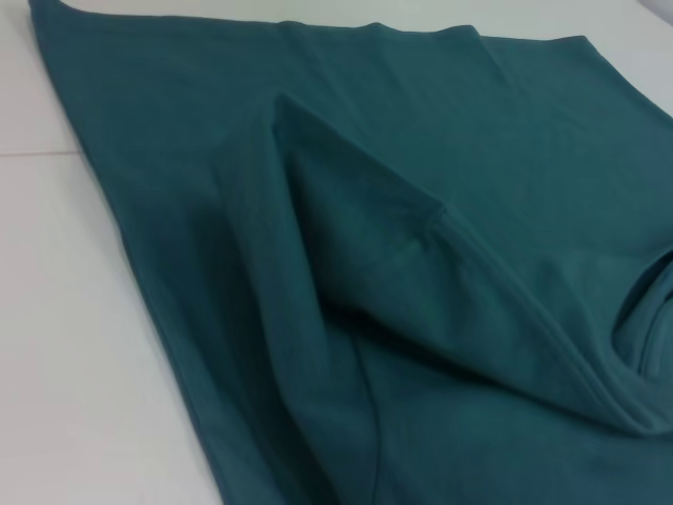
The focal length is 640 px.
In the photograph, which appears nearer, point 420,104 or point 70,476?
point 70,476

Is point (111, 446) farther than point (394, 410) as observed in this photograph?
No

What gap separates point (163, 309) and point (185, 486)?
0.249 feet

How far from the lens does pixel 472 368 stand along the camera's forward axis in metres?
0.27

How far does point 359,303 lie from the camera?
10.69 inches

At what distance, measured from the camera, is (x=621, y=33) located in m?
0.75

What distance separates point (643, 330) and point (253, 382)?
0.21 m

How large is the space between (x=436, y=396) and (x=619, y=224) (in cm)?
23.1

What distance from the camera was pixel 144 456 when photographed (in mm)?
224

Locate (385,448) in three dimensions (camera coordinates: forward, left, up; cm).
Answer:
(24.3, -2.1, -7.2)

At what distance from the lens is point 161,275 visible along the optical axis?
0.28m

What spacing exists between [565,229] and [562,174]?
2.69 inches

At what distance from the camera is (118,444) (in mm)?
224

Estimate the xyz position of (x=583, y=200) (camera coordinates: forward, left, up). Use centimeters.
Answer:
(43.8, -17.2, 3.8)

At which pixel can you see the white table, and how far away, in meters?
(74, 348), 0.245 meters

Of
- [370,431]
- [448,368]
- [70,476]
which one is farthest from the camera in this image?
[448,368]

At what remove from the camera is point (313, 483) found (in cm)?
23.2

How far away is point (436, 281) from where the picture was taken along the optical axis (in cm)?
26.0
